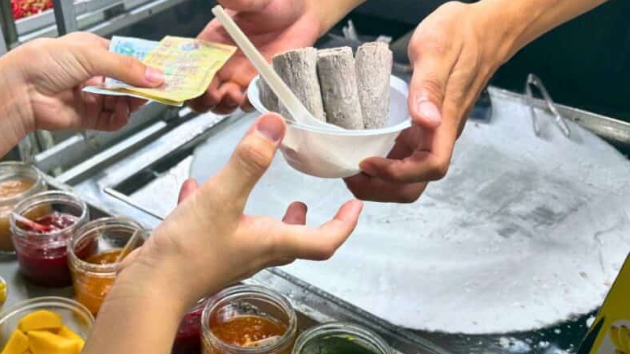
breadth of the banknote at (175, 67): 60 mm
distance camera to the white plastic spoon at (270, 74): 609 mm
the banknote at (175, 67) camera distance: 713 mm
